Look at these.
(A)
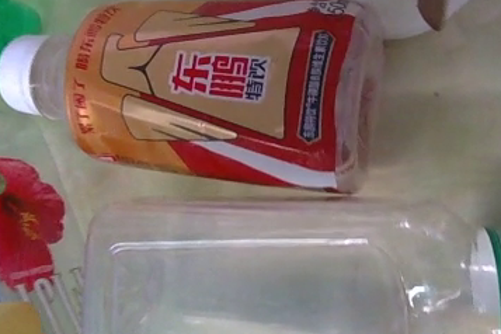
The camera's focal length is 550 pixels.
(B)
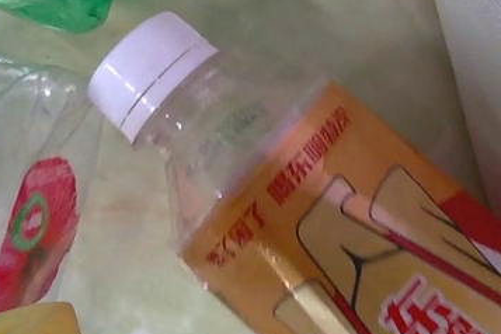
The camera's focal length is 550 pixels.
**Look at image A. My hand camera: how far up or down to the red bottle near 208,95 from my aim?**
The vertical component of the red bottle near 208,95's offset from the gripper axis, in the wrist image, is 1.0 cm up.

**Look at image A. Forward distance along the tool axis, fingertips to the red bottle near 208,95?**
Depth-wise, along the approach, the red bottle near 208,95 lies in front of the fingers by 7.5 cm.

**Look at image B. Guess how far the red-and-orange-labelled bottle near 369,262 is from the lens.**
The camera sees the red-and-orange-labelled bottle near 369,262 at a depth of 11.0 cm.

